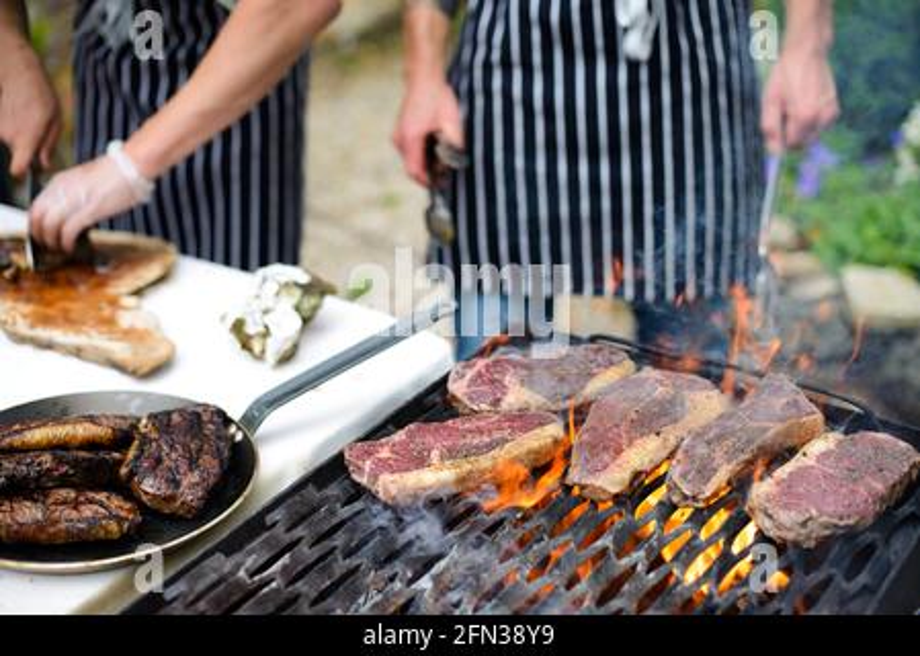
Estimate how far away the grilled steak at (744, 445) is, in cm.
104.0
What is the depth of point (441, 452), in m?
1.028
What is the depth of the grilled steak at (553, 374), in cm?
112.7
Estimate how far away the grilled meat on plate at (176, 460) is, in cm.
99.5
